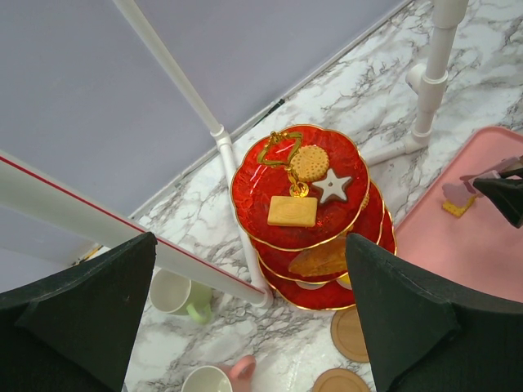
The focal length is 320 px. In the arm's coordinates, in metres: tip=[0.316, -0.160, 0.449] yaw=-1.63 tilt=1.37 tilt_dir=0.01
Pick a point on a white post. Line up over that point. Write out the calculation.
White post: pixel (29, 192)
Where the gripper would land: (340, 331)
Error right in the image ~ -0.111 m
Error up in the image ~ 0.027 m
Image right, in the arm's axes = (cos(yaw), sin(yaw)) = (cos(-1.63), sin(-1.63)) = (-0.059, -0.998)
Image up, in the arm's axes = (-sin(yaw), cos(yaw)) = (0.998, -0.059)
Move = error right * image right + error up * image up = -0.111 * (-0.059, -0.998) + 0.027 * (0.998, -0.059) = (0.033, 0.109) m
Target = tip + move = (0.316, -0.160) + (0.033, 0.109) = (0.349, -0.051) m
Length of the move = sqrt(0.033**2 + 0.109**2) = 0.114 m
Already lined up (within 0.02 m)? 0.114 >= 0.02, so no
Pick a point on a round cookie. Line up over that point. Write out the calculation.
Round cookie: pixel (309, 163)
Where the gripper would land: (340, 331)
Error right in the image ~ 0.003 m
Error up in the image ~ 0.167 m
Image right, in the arm's axes = (cos(yaw), sin(yaw)) = (cos(-1.63), sin(-1.63)) = (-0.059, -0.998)
Image up, in the arm's axes = (-sin(yaw), cos(yaw)) = (0.998, -0.059)
Move = error right * image right + error up * image up = 0.003 * (-0.059, -0.998) + 0.167 * (0.998, -0.059) = (0.166, -0.013) m
Target = tip + move = (0.316, -0.160) + (0.166, -0.013) = (0.482, -0.173) m
Length of the move = sqrt(0.166**2 + (-0.013)**2) = 0.167 m
Already lined up (within 0.02 m)? 0.167 >= 0.02, so no
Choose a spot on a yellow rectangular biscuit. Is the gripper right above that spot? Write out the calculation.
Yellow rectangular biscuit: pixel (288, 211)
Where the gripper would land: (340, 331)
Error right in the image ~ -0.027 m
Error up in the image ~ 0.110 m
Image right, in the arm's axes = (cos(yaw), sin(yaw)) = (cos(-1.63), sin(-1.63)) = (-0.059, -0.998)
Image up, in the arm's axes = (-sin(yaw), cos(yaw)) = (0.998, -0.059)
Move = error right * image right + error up * image up = -0.027 * (-0.059, -0.998) + 0.110 * (0.998, -0.059) = (0.111, 0.020) m
Target = tip + move = (0.316, -0.160) + (0.111, 0.020) = (0.427, -0.140) m
Length of the move = sqrt(0.111**2 + 0.020**2) = 0.113 m
Lined up (within 0.02 m)? 0.113 >= 0.02, so no
